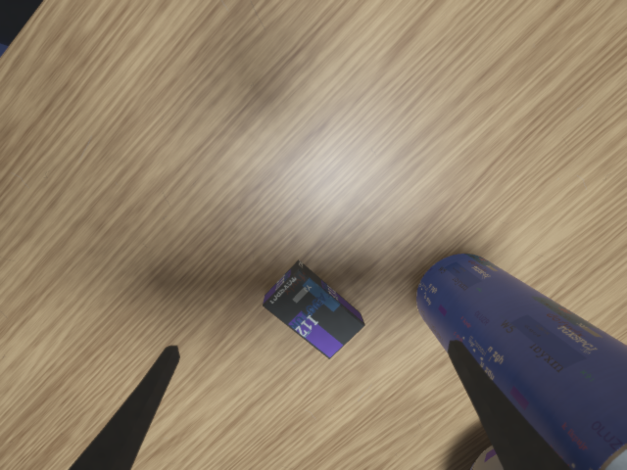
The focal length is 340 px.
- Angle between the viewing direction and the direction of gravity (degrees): 15
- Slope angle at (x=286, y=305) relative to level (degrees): 0
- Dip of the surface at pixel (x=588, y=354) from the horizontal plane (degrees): 90
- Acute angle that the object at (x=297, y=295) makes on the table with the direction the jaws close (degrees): 44
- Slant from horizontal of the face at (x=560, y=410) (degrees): 90
